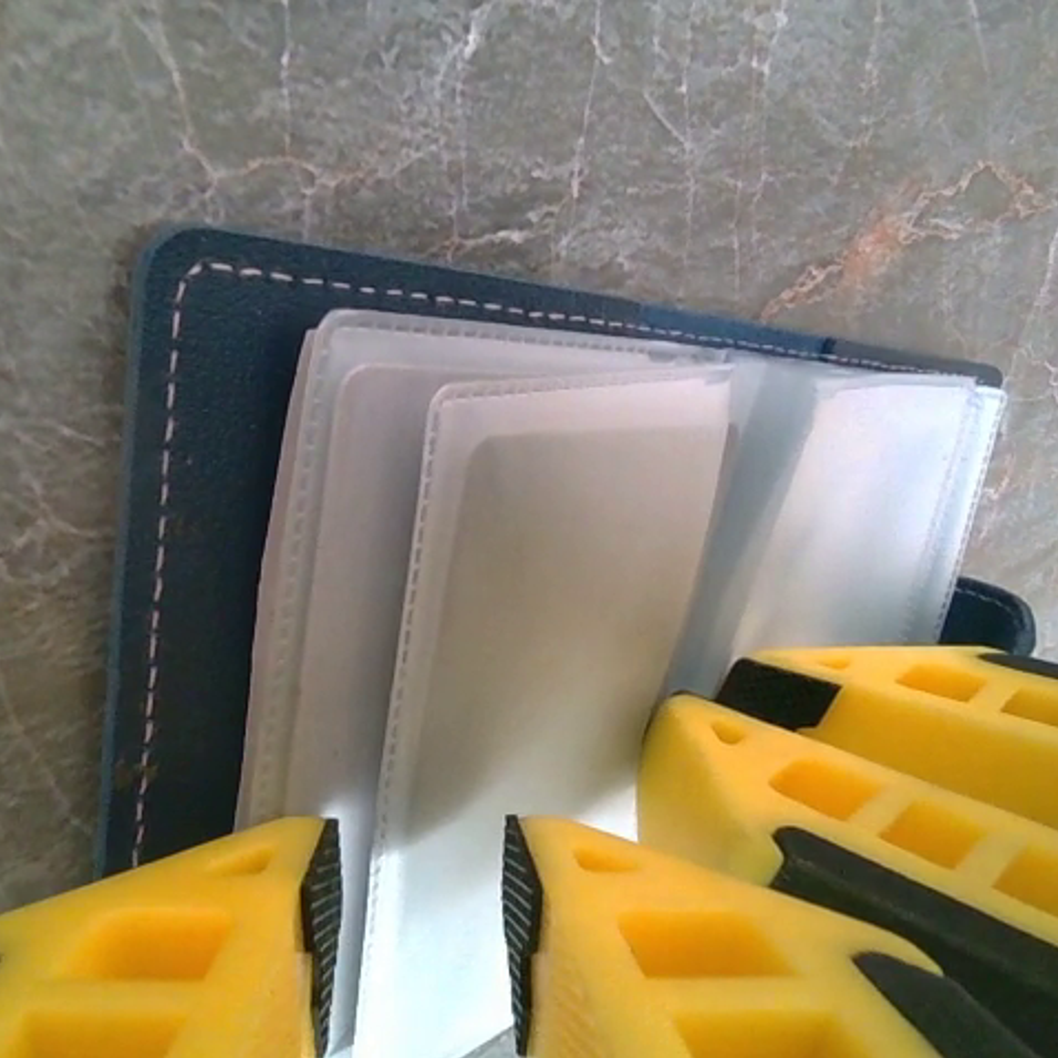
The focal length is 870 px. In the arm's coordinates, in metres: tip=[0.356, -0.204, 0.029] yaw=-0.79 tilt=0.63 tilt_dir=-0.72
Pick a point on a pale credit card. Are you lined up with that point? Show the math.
Pale credit card: pixel (587, 598)
Spot straight below the gripper: (382, 817)
Gap right in the picture: about 0.031 m
Gap up in the picture: about 0.019 m
Picture right, in the arm's axes = (cos(yaw), sin(yaw)) = (cos(-0.79), sin(-0.79)) = (0.704, -0.710)
Picture up, in the arm's axes = (-sin(yaw), cos(yaw)) = (0.710, 0.704)
Move = gap right * picture right + gap up * picture up = 0.031 * (0.704, -0.710) + 0.019 * (0.710, 0.704) = (0.035, -0.009) m
New position = tip + move = (0.356, -0.204) + (0.035, -0.009) = (0.391, -0.213) m
Length of the move = sqrt(0.035^2 + (-0.009)^2) = 0.036 m
Lined up (within 0.02 m)? 0.036 >= 0.02, so no
